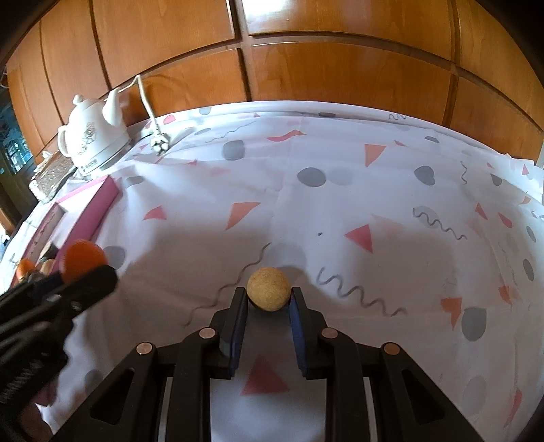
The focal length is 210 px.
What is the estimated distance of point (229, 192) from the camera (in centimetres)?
19.9

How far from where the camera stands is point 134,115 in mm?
381

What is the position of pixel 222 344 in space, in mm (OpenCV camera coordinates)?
(-17, 42, 73)

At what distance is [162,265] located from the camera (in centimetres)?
15.1

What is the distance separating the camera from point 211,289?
13.6 centimetres

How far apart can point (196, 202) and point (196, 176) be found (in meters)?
0.05

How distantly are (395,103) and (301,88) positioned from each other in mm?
170

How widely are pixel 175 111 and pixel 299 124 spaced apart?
0.29 metres

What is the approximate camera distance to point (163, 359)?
6.4 centimetres

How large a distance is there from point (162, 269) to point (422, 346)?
19.3cm

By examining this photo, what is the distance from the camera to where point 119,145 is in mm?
334

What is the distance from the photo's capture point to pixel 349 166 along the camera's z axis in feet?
0.68

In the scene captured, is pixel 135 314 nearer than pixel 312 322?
No

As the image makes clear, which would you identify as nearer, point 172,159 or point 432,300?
point 432,300

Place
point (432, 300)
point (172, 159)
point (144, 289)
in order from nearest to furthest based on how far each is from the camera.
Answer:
point (432, 300) → point (144, 289) → point (172, 159)

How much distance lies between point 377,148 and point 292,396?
0.772 feet

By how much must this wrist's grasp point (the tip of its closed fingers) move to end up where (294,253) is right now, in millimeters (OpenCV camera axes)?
(18, -25, 20)

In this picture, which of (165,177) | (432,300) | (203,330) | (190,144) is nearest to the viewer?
(203,330)

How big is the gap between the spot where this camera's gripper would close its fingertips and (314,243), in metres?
0.05

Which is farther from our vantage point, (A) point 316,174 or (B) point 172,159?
(B) point 172,159

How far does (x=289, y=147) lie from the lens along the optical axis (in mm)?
219

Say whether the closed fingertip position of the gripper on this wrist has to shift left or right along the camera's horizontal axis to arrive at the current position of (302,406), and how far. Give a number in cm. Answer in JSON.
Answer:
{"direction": "right", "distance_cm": 1.7}

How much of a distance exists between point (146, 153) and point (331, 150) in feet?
1.02

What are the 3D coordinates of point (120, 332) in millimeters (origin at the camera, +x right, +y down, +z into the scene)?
(-107, 69, 114)

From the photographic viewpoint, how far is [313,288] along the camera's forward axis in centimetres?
13.0

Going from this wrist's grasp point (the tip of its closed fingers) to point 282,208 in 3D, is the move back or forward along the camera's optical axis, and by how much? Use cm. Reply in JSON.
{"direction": "forward", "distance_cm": 5.1}

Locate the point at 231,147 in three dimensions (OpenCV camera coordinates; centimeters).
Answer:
(-4.4, -10.9, 23.5)
